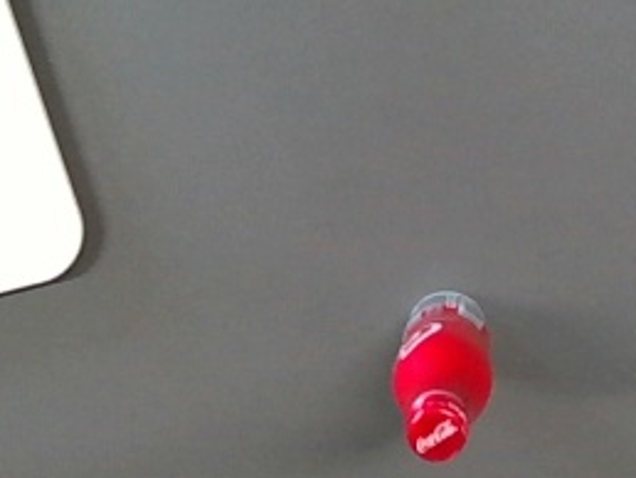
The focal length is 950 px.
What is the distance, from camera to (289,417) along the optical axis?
59.9 cm

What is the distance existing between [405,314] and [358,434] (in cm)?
8.3

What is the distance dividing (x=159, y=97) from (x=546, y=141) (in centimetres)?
22.7

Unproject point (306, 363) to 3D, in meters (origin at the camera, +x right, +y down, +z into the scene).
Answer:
(-0.006, 0.077, 0.593)

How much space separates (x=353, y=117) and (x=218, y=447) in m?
0.223

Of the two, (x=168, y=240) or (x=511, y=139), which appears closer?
(x=511, y=139)

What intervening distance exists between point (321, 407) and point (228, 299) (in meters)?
0.088

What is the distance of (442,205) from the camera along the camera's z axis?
56.5cm

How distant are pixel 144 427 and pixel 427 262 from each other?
207 millimetres

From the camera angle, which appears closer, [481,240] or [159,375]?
[481,240]

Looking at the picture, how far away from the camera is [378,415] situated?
1.935 ft

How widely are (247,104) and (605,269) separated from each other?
9.14 inches

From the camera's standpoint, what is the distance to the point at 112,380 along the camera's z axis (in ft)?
2.011

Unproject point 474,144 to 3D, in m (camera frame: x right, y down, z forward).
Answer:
(0.092, -0.056, 0.557)

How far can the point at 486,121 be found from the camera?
0.555 meters

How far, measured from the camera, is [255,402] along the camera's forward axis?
23.66 inches

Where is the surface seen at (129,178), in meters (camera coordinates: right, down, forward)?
(-0.108, -0.034, 0.593)

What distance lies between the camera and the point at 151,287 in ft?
1.970

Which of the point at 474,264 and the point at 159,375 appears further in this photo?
the point at 159,375

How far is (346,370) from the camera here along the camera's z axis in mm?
589

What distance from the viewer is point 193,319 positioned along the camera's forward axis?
599mm
